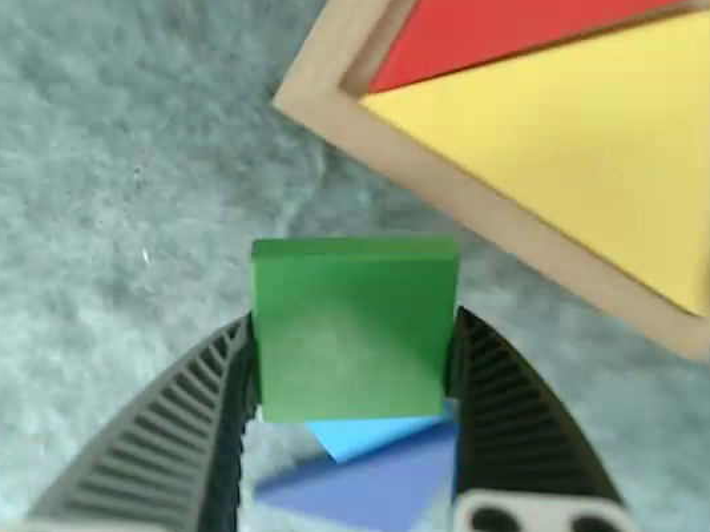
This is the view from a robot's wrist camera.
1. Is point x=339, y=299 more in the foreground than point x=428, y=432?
yes
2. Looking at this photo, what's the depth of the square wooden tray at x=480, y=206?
13.1 centimeters
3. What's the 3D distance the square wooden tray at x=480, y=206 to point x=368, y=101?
3.5 centimeters
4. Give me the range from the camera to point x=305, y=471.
17.9 centimeters
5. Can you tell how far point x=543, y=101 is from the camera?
11.6 centimeters
